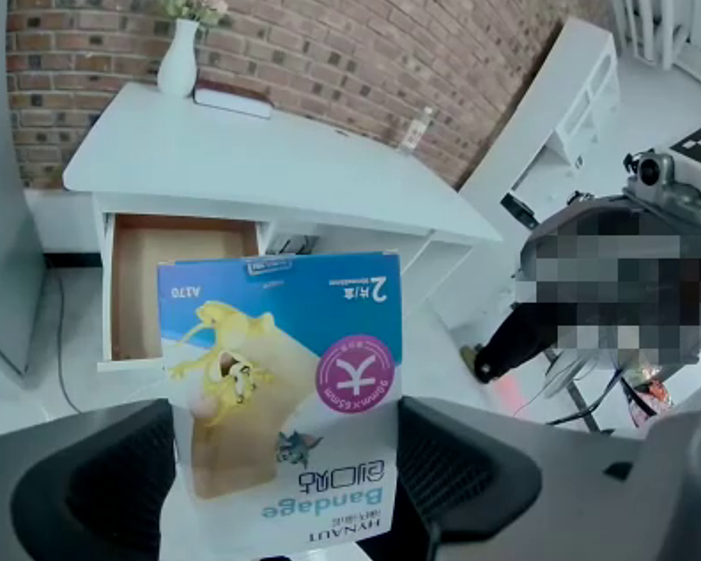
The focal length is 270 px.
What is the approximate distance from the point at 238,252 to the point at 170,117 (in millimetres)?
371

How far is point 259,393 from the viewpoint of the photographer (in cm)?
7.8

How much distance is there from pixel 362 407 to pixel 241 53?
40.51 inches

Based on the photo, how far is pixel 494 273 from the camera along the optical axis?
1.667m

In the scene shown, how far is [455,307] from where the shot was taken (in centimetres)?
187.0

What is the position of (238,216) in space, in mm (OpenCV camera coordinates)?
(-212, -124, 470)

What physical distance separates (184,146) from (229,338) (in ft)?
1.707

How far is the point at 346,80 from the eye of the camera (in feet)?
3.029

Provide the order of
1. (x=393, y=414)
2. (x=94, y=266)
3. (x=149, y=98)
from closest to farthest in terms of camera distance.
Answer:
1. (x=393, y=414)
2. (x=149, y=98)
3. (x=94, y=266)

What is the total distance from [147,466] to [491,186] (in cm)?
198.6

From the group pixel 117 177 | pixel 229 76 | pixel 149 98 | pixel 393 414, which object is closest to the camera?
pixel 393 414

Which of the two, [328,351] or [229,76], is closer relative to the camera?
[328,351]

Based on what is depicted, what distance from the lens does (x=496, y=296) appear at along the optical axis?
171.0 centimetres

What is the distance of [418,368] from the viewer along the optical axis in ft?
5.018

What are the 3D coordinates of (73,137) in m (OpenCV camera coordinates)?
(-0.883, -0.487, 0.513)

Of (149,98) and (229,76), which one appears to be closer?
(149,98)

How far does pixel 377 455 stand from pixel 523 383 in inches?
101.51

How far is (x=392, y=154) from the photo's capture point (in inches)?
45.31

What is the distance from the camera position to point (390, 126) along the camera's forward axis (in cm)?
120.5

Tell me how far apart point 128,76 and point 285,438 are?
3.377 feet

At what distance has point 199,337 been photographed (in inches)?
2.81

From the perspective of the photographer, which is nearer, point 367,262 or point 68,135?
point 367,262

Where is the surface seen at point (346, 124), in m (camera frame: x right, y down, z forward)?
(0.003, -0.683, 1.082)
